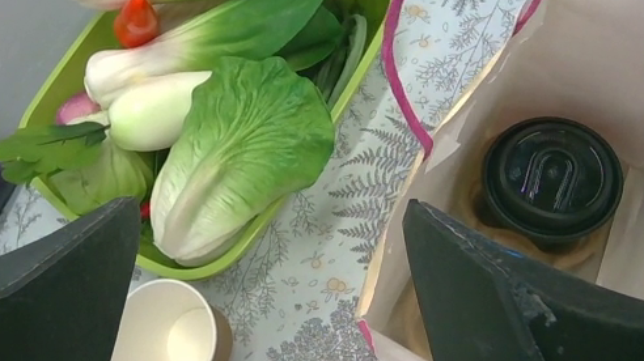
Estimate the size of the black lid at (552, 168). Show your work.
Physical size ≈ 8.7 cm
Endpoints: (552, 118), (552, 242)
Size in pixels = 242 - 118 = 124 px
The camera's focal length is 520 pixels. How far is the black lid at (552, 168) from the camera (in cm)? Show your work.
Depth = focal length * physical size / size in pixels = 520 * 8.7 / 124 = 36.5 cm
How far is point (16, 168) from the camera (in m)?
0.42
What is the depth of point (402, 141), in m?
0.49
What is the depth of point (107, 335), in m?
0.12
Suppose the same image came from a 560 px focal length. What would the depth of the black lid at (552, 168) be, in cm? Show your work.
Depth = focal length * physical size / size in pixels = 560 * 8.7 / 124 = 39.3 cm
